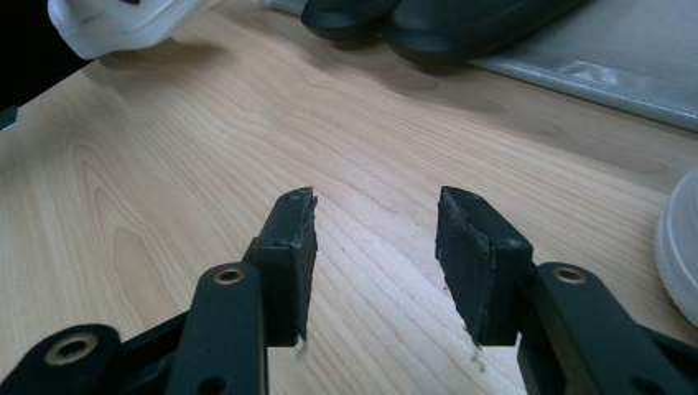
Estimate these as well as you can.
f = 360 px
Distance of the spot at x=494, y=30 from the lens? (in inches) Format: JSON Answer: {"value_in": 8.3}
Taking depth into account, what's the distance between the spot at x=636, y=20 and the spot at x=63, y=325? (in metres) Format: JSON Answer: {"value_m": 0.399}
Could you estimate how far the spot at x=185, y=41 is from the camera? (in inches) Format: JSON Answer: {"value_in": 16.0}
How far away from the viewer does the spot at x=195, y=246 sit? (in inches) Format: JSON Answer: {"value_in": 8.6}
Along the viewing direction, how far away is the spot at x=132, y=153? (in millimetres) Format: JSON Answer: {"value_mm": 300}
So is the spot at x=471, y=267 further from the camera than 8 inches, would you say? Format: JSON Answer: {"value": false}
